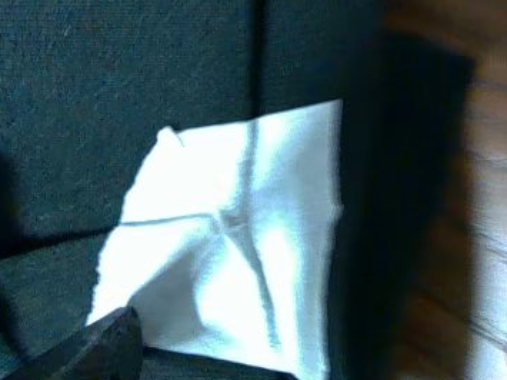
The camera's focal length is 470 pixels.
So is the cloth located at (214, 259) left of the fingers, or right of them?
left

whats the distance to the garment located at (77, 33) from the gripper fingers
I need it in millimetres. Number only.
75

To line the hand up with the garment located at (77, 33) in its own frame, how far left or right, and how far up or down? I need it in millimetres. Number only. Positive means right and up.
[-44, 60]

